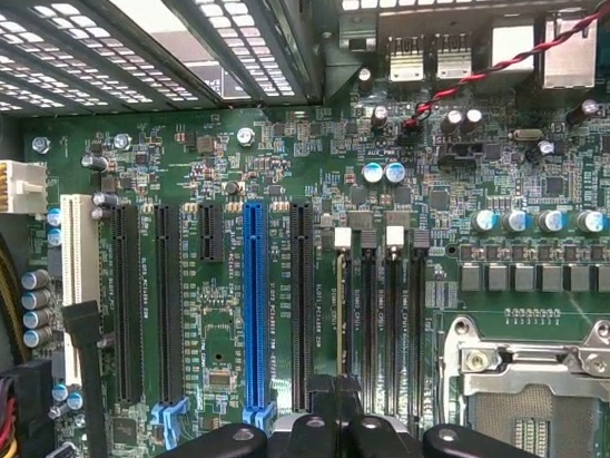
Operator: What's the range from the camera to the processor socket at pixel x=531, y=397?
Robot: About 17.6 cm.
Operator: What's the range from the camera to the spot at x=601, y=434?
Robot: About 17.3 cm.
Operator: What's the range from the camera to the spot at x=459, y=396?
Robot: About 18.1 cm.
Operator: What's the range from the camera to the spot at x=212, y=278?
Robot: About 19.8 cm.
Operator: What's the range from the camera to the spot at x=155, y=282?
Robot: About 20.2 cm.
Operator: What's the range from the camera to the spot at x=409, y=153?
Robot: About 18.5 cm.
